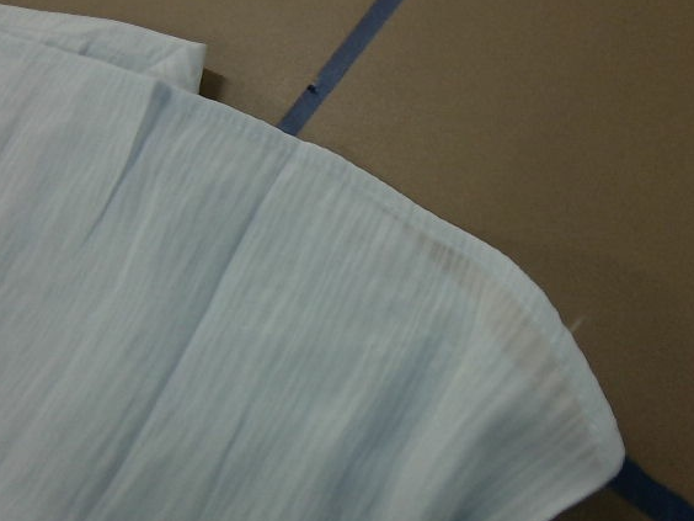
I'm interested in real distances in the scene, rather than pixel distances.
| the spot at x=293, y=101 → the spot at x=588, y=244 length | 0.12 m |
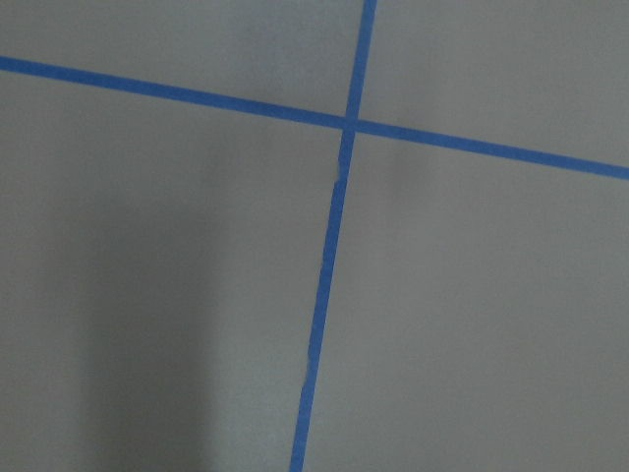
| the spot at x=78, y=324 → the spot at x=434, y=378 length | 0.27 m |
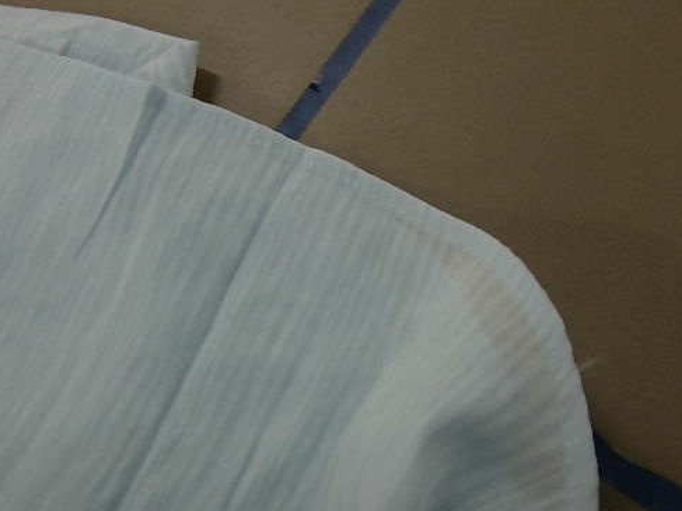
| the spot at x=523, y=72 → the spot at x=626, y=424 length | 0.11 m |
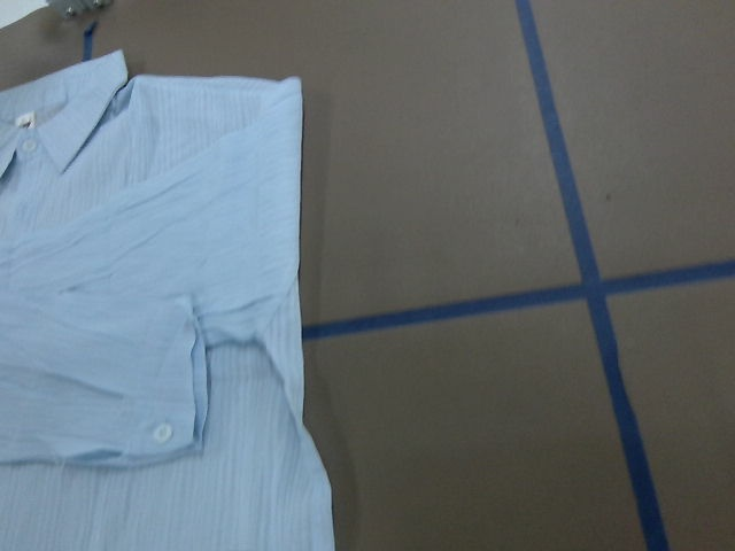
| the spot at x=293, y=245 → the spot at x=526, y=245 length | 0.15 m |
